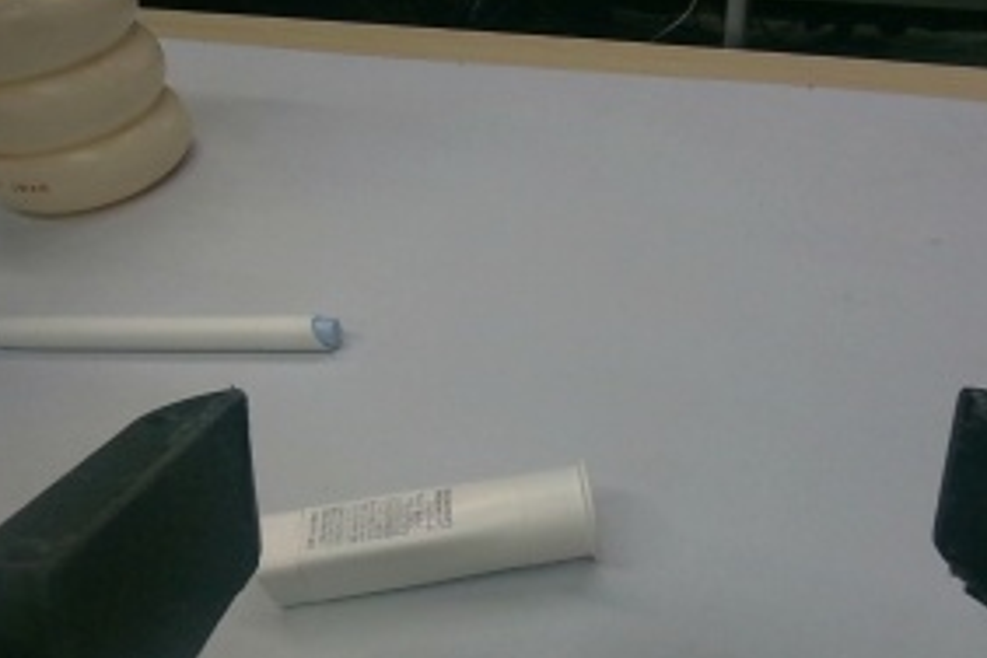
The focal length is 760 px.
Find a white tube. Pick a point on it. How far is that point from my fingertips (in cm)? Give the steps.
Where the fingertips would meet: pixel (584, 417), depth ~ 11.2 cm
White tube: pixel (428, 530), depth ~ 19.2 cm
Ahead = object depth - fingertip depth = 19.2 - 11.2 = 8.0 cm
Right of the fingertips ~ -3.3 cm
Down from the fingertips ~ 3.3 cm
Total distance = sqrt(ahead**2 + right**2 + down**2) = sqrt(8.0**2 + (-3.3)**2 + 3.3**2) = 9.3 cm
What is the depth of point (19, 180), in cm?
34.7
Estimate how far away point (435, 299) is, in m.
0.29
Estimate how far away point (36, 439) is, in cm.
25.8
